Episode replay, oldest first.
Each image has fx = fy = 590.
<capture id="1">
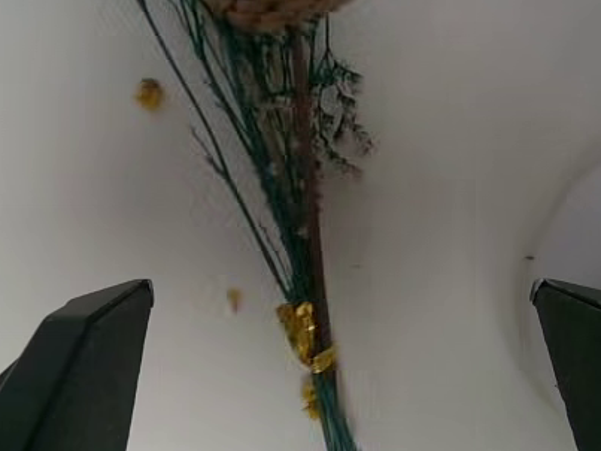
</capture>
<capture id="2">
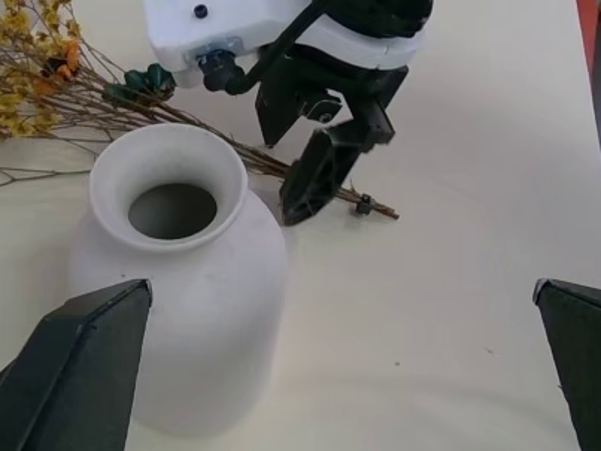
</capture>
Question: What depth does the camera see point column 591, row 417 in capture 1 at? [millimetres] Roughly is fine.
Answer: 87 millimetres

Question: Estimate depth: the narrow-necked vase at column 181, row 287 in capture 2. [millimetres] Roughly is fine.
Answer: 184 millimetres

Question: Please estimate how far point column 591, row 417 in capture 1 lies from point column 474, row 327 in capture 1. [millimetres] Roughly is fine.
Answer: 67 millimetres

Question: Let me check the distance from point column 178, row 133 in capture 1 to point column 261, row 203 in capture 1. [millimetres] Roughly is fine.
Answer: 28 millimetres

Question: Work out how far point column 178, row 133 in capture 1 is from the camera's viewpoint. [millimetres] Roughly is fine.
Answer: 151 millimetres

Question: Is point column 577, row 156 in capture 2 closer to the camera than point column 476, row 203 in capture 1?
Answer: nope

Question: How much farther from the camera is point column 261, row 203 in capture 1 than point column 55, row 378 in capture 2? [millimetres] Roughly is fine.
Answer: 84 millimetres

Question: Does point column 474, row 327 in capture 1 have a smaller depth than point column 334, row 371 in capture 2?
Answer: yep

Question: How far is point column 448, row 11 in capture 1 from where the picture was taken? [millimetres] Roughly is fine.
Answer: 148 millimetres

